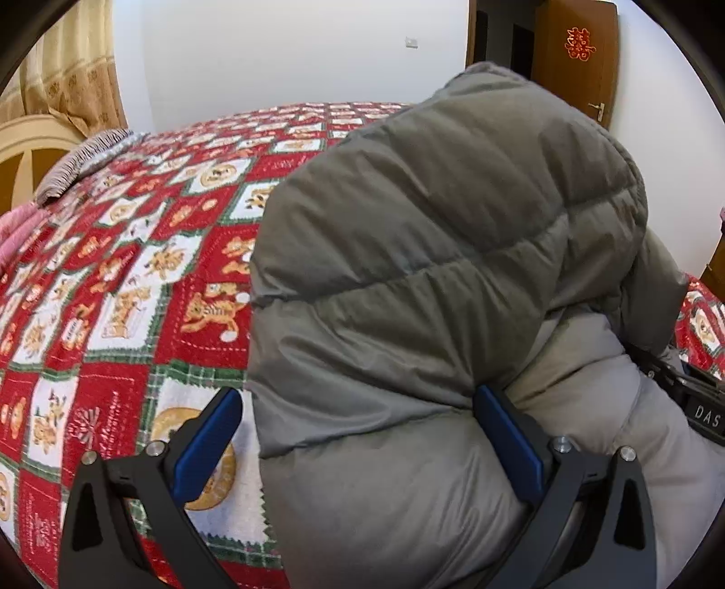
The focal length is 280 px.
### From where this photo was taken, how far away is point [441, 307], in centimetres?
The estimated depth of point [441, 307] from the camera is 9.0 cm.

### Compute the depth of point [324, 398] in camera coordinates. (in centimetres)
The distance between the lens and point [324, 398] is 8.9 cm.

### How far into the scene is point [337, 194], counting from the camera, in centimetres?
The scene depth at point [337, 194] is 8.8 cm.

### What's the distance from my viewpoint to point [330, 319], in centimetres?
The distance between the camera and point [330, 319] comes out to 9.3 cm.

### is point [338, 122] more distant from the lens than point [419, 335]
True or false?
True

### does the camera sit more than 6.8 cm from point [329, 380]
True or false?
True

